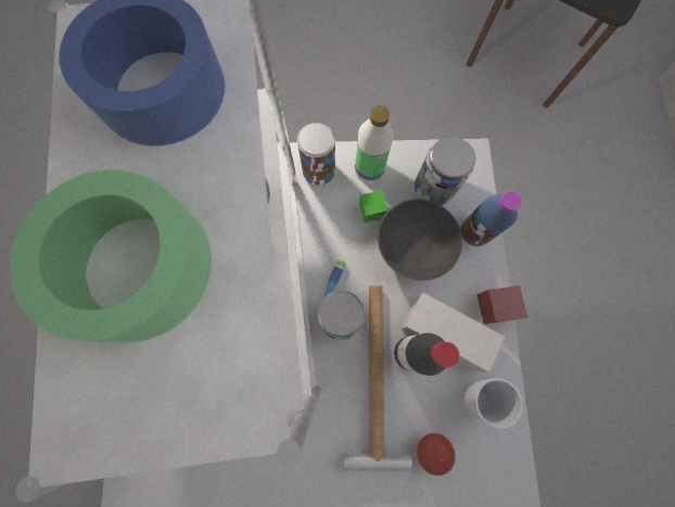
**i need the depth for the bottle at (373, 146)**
63.7 centimeters.

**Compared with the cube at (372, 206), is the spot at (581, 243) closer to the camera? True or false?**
False.

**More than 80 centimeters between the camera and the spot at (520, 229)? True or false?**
True.

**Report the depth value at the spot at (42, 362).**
27.6 centimeters.

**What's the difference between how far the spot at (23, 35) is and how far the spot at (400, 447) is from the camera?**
110.1 centimeters.

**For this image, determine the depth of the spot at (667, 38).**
177.4 centimeters.

